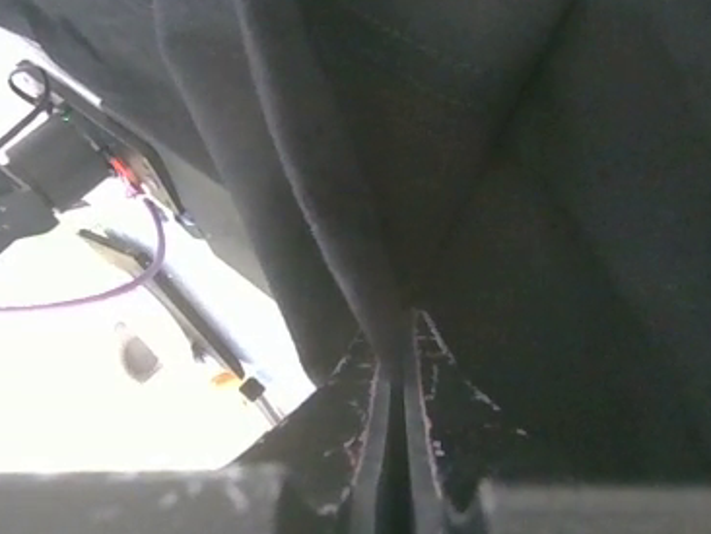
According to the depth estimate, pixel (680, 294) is 17 cm from the camera.
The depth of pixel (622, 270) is 18 cm.
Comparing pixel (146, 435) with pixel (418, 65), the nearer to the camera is pixel (418, 65).
